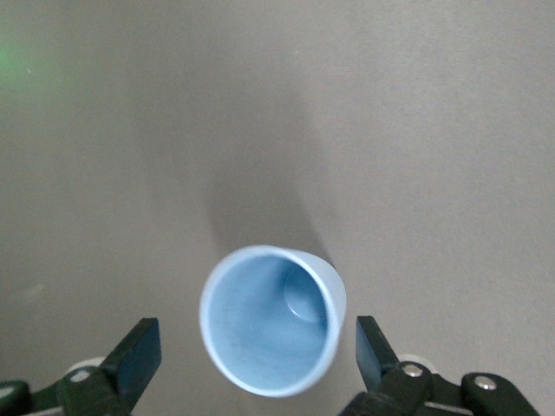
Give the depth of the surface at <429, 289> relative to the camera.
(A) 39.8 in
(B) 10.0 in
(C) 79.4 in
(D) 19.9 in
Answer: (B) 10.0 in
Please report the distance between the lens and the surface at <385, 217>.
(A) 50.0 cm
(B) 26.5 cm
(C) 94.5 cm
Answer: (B) 26.5 cm
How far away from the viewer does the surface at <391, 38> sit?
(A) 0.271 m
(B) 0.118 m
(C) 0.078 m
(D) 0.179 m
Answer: (A) 0.271 m
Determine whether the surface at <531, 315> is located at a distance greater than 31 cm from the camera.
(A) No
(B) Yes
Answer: (A) No
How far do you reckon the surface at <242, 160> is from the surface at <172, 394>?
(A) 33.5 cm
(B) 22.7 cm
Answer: (B) 22.7 cm
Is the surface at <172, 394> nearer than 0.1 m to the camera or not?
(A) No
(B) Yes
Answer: (A) No
